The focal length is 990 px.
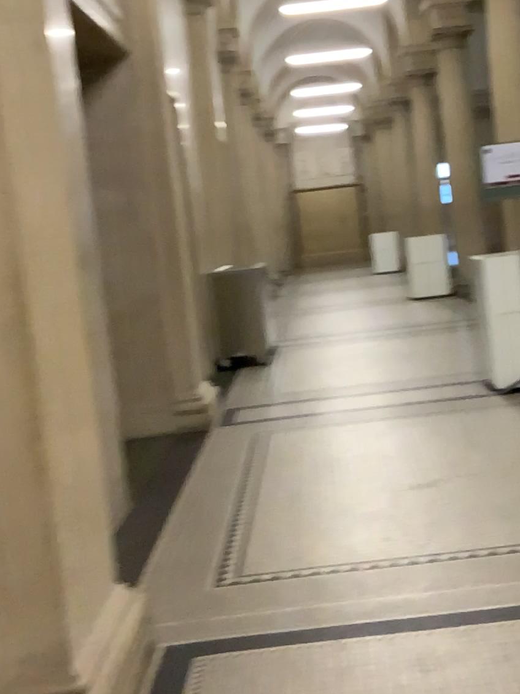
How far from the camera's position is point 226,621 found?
361 cm

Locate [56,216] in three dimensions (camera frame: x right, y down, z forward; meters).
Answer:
(-0.61, -0.39, 2.99)

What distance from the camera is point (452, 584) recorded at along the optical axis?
145 inches

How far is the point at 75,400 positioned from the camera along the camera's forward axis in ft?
10.2

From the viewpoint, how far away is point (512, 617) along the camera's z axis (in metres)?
3.34

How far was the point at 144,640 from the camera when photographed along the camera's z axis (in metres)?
3.56

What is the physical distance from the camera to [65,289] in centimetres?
309

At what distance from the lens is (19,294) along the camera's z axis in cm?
272

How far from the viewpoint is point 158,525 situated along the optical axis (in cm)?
488

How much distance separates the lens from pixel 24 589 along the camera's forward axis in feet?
9.22
